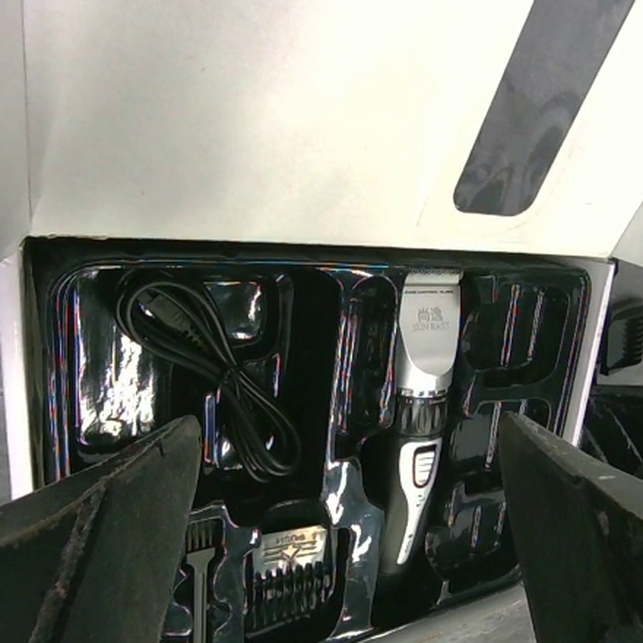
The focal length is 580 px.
Between the claim that the clipper at pixel (420,409) is further left than the comb guard at pixel (285,577) and the claim that the comb guard at pixel (285,577) is further left than the clipper at pixel (420,409), which is mistaken, the second claim or the first claim?
Answer: The first claim.
Would shifting the comb guard at pixel (285,577) to the left, in the camera's view, reduce its clearance from the clipper at pixel (420,409)?
Answer: No.
